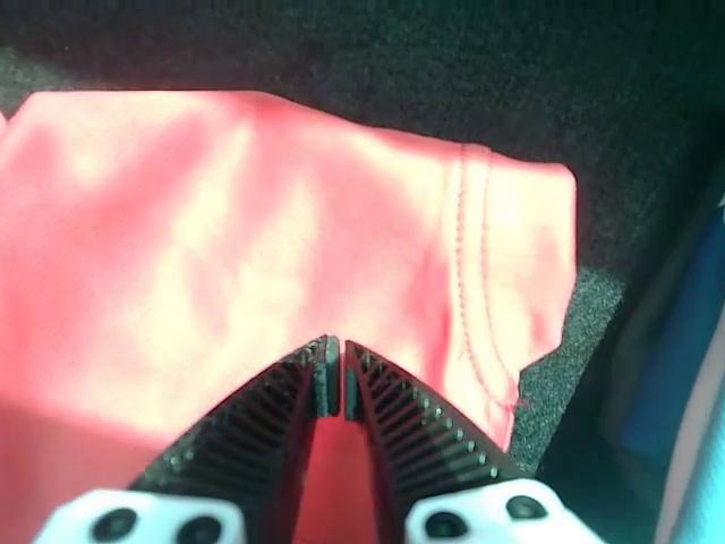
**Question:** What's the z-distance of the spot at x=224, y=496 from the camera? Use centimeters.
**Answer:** around 8.1 cm

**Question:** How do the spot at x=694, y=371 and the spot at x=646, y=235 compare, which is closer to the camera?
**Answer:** the spot at x=694, y=371

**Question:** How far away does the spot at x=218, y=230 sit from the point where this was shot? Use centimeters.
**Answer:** around 14.6 cm

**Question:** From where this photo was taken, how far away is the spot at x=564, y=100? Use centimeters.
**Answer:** around 16.3 cm

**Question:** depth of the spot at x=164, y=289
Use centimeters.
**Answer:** around 14.5 cm

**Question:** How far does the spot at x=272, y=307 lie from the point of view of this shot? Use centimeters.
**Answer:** around 14.7 cm

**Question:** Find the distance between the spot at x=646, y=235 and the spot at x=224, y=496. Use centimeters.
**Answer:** around 15.1 cm

